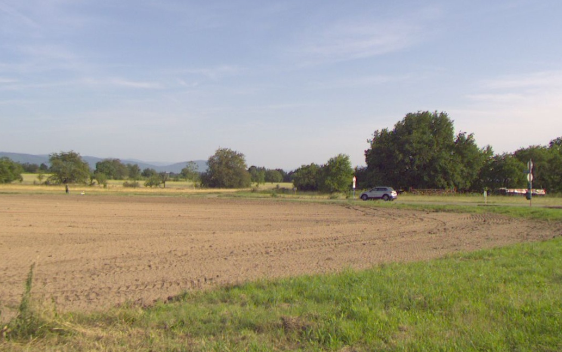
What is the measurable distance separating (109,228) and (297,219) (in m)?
9.75

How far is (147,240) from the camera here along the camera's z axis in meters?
17.1

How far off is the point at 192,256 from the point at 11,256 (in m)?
4.71

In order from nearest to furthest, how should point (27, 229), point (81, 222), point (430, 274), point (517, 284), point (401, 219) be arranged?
point (517, 284)
point (430, 274)
point (27, 229)
point (81, 222)
point (401, 219)

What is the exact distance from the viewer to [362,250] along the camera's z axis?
15681 millimetres

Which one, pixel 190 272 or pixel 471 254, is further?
pixel 471 254

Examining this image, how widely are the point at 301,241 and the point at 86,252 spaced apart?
6.68m

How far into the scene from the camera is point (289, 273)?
1088 cm

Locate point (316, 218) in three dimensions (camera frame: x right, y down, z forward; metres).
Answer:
(1.82, 2.19, 28.77)

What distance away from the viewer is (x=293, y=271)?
1243cm

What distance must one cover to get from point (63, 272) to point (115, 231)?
900 centimetres

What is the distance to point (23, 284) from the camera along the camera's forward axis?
381 inches

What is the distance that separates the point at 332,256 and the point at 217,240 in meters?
4.65

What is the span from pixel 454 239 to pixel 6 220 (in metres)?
20.3

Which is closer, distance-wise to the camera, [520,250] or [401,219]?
[520,250]

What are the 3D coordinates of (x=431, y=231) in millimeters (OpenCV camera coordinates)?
(5588, 2032, 20835)

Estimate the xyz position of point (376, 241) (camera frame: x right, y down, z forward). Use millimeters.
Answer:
(2986, 2013, 17407)

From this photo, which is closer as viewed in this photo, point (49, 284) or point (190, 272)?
point (49, 284)

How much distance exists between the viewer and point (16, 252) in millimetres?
14144

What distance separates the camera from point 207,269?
1188 cm

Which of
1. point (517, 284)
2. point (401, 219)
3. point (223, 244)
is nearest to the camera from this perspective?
point (517, 284)

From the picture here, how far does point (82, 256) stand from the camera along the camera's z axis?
43.3ft

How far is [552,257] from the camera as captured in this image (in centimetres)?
1158
